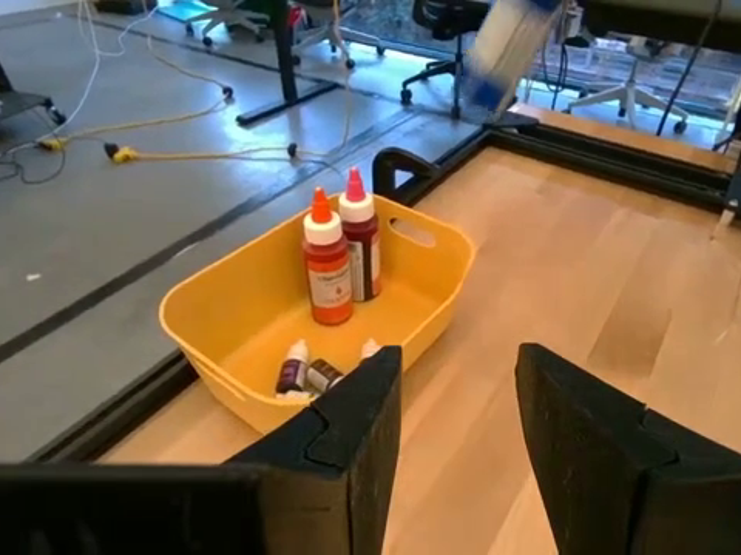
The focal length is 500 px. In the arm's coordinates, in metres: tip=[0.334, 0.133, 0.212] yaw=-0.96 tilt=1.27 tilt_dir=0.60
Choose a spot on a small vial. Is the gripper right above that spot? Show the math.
Small vial: pixel (318, 372)
Spot straight below the gripper: below the picture
Error right in the picture ≈ -0.075 m
Error up in the picture ≈ 0.173 m
Picture right, in the arm's axes = (cos(yaw), sin(yaw)) = (cos(-0.96), sin(-0.96)) = (0.574, -0.819)
Picture up, in the arm's axes = (-sin(yaw), cos(yaw)) = (0.819, 0.574)
Move = error right × picture right + error up × picture up = -0.075 × (0.574, -0.819) + 0.173 × (0.819, 0.574) = (0.099, 0.161) m
Goal = tip + move = (0.334, 0.133) + (0.099, 0.161) = (0.433, 0.294) m
Distance to move = √(0.099² + 0.161²) = 0.189 m
Lined up (within 0.02 m)? 0.189 ≥ 0.02, so no
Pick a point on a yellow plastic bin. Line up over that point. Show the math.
Yellow plastic bin: pixel (236, 309)
Spot straight below the gripper: below the picture
Error right in the picture ≈ -0.142 m
Error up in the picture ≈ 0.214 m
Picture right, in the arm's axes = (cos(yaw), sin(yaw)) = (cos(-0.96), sin(-0.96)) = (0.574, -0.819)
Picture up, in the arm's axes = (-sin(yaw), cos(yaw)) = (0.819, 0.574)
Move = error right × picture right + error up × picture up = -0.142 × (0.574, -0.819) + 0.214 × (0.819, 0.574) = (0.094, 0.239) m
Goal = tip + move = (0.334, 0.133) + (0.094, 0.239) = (0.428, 0.372) m
Distance to move = √(0.094² + 0.239²) = 0.257 m
Lined up to begin with (within 0.02 m)? 0.257 ≥ 0.02, so no
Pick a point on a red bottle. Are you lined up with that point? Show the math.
Red bottle: pixel (326, 247)
Spot straight below the gripper: below the picture
Error right in the picture ≈ -0.074 m
Error up in the picture ≈ 0.238 m
Picture right, in the arm's axes = (cos(yaw), sin(yaw)) = (cos(-0.96), sin(-0.96)) = (0.574, -0.819)
Picture up, in the arm's axes = (-sin(yaw), cos(yaw)) = (0.819, 0.574)
Move = error right × picture right + error up × picture up = -0.074 × (0.574, -0.819) + 0.238 × (0.819, 0.574) = (0.152, 0.197) m
Goal = tip + move = (0.334, 0.133) + (0.152, 0.197) = (0.486, 0.330) m
Distance to move = √(0.152² + 0.197²) = 0.249 m
Lined up (within 0.02 m)? 0.249 ≥ 0.02, so no
